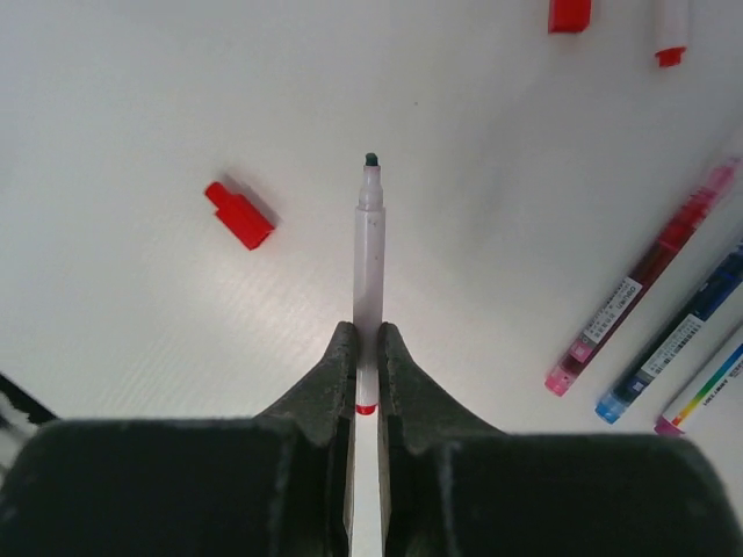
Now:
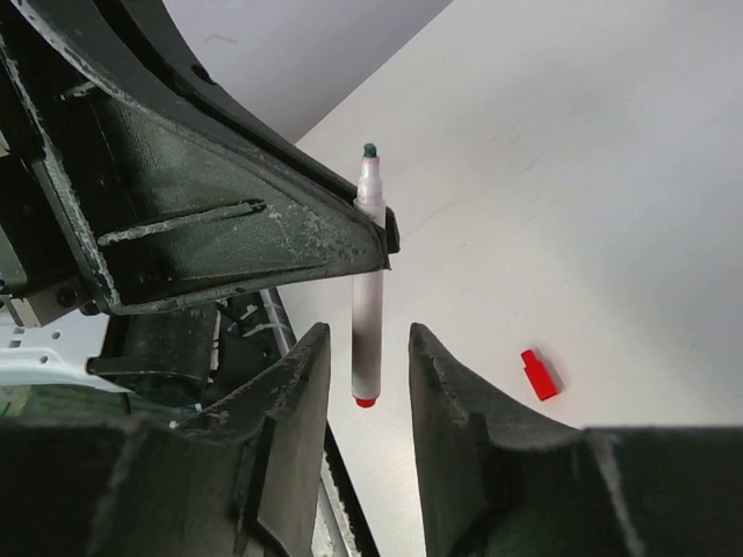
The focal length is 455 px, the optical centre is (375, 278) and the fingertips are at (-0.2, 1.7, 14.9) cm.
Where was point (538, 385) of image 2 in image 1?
[242, 232]
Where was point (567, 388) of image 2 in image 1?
[282, 221]
